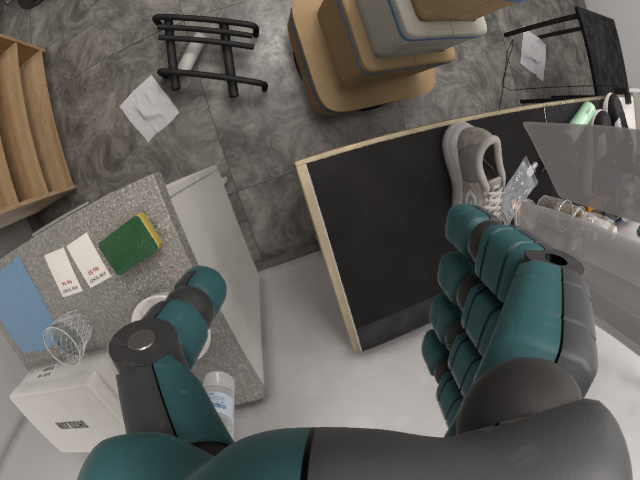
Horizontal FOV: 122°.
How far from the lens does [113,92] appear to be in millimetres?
961

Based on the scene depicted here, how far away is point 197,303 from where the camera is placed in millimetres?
140

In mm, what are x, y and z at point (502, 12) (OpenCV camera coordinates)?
(1051, -1310, 1142)

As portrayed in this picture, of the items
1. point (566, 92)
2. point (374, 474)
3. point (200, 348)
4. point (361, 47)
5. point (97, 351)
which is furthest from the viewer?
point (566, 92)

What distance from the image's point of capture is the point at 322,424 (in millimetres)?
497

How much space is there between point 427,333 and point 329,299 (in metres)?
0.737

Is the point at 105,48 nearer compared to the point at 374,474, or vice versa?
the point at 374,474

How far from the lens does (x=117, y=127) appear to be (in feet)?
3.330

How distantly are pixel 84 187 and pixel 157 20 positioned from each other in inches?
31.14

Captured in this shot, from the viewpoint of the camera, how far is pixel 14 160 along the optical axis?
0.733m

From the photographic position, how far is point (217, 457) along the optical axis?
0.096ft

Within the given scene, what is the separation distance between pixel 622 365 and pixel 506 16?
5.961 ft

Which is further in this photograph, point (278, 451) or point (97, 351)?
point (97, 351)

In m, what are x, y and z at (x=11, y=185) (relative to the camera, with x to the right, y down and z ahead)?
(-1.054, -0.186, 0.620)

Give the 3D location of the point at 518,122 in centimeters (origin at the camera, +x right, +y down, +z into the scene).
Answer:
(46.2, -27.3, 55.3)

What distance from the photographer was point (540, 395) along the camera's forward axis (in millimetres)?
36

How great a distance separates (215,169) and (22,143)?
873mm

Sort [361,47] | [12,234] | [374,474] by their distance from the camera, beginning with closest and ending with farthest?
[374,474] < [361,47] < [12,234]

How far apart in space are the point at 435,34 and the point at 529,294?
699 millimetres

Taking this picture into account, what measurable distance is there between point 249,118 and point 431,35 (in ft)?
2.646

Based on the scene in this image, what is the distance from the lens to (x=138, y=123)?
1.033 metres

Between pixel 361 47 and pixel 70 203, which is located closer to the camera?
pixel 361 47

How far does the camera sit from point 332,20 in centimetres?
76.6
